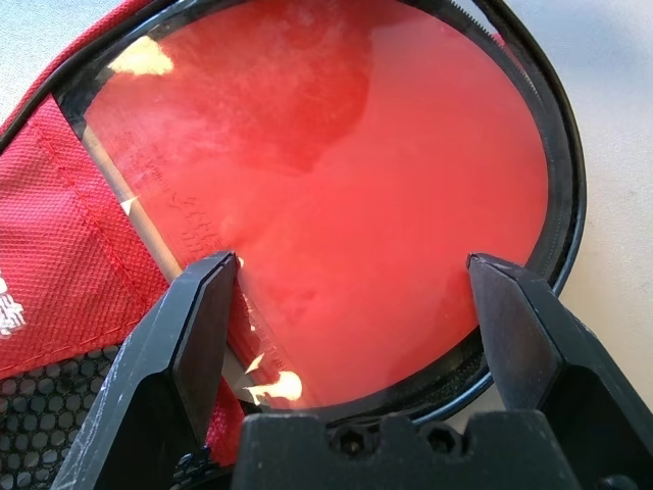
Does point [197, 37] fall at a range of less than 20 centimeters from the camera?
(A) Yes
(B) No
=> A
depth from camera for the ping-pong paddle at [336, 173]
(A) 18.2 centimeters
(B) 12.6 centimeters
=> B
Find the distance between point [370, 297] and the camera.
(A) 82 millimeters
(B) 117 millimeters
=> B
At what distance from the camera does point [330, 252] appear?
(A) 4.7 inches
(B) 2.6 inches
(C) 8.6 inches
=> A
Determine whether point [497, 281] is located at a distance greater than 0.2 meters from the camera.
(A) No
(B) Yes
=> A
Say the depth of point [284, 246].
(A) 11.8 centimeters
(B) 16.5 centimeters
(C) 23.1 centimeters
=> A
